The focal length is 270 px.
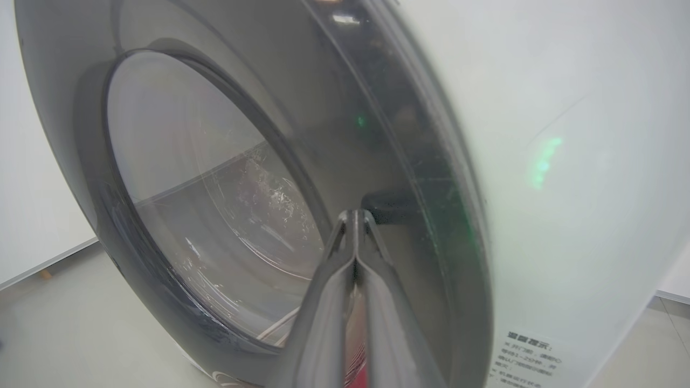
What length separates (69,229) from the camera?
72.4 centimetres

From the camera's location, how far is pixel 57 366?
0.562 m

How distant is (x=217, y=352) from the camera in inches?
12.52

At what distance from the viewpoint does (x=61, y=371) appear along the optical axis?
55.3 centimetres

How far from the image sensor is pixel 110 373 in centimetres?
55.8

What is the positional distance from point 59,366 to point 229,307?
2.022ft

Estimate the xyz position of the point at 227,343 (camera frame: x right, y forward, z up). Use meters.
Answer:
(-0.141, 0.315, -0.155)

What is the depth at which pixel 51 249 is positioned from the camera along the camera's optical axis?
2.259 ft

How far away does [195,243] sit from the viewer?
0.325 meters

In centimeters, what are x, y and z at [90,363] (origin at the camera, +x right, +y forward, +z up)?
(-58.4, 57.3, -34.2)

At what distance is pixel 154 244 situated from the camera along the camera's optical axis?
0.325 meters

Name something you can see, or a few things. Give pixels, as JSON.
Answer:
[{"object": "white washing machine", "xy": [565, 188]}, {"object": "glossy black washing machine door", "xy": [243, 178]}]

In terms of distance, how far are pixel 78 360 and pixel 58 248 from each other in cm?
33.1
